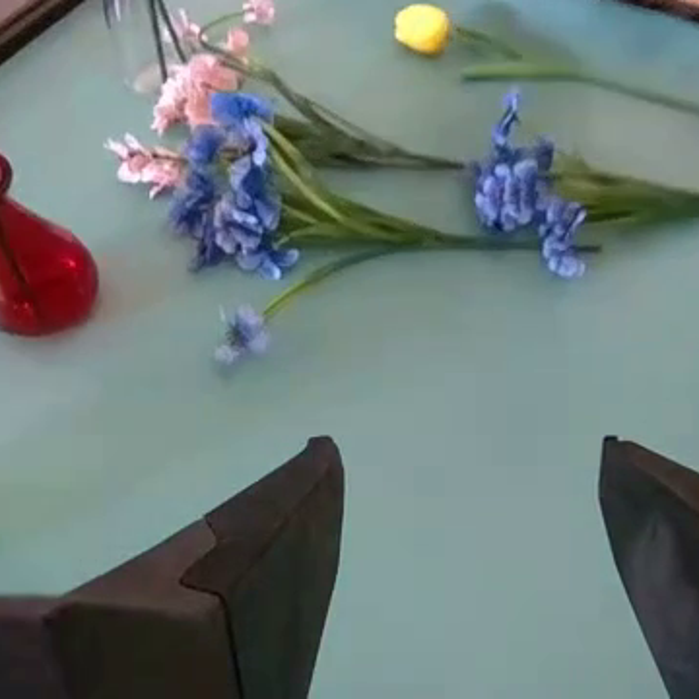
The distance between the lens and the red vase at 6,263 is 0.327 metres.
The lateral shift required before the jaws line up with the red vase at 6,263 is 0.227 metres left.
